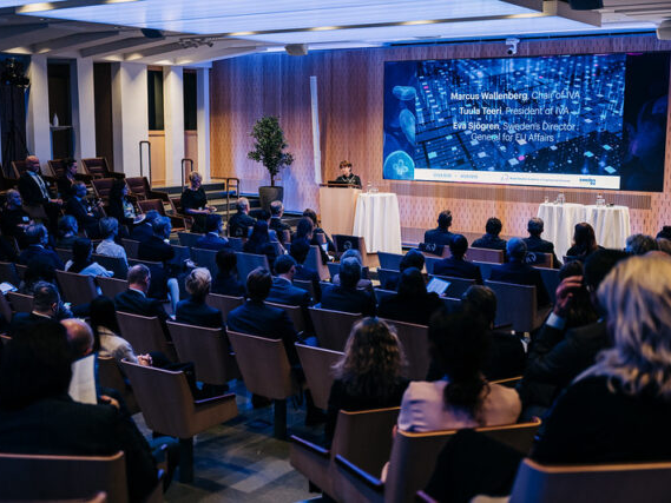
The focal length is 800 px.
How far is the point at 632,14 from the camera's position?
10.2 meters

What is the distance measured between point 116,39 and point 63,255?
7240 millimetres

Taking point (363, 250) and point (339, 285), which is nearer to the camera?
point (339, 285)

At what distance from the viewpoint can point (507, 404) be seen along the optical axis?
2.74 meters

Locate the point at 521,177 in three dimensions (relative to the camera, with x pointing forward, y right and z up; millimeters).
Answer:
(13548, 3149, 1256)

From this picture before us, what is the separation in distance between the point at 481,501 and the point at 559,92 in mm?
11791

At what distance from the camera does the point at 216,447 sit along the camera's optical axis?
4832 mm

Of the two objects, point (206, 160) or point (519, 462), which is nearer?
point (519, 462)

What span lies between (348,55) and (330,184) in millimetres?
3442

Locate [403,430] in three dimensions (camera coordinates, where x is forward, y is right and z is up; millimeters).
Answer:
(2737, 234, -614)

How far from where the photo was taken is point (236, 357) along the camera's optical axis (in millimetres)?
4861

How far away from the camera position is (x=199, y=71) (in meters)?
17.2

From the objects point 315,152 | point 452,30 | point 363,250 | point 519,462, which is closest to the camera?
point 519,462

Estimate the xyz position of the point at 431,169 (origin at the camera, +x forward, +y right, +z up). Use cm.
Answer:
(1442, 172, 149)

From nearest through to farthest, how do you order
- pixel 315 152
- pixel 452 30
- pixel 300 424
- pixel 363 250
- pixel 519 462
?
pixel 519 462, pixel 300 424, pixel 363 250, pixel 452 30, pixel 315 152

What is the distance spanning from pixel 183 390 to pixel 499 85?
10707mm

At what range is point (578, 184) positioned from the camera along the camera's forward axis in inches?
512

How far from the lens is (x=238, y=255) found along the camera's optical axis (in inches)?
311

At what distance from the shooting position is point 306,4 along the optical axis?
9363 millimetres

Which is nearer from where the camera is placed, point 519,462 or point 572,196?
point 519,462

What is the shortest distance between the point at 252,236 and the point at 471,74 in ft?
22.5

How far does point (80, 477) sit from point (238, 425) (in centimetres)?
267

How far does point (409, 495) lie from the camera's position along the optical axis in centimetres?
281
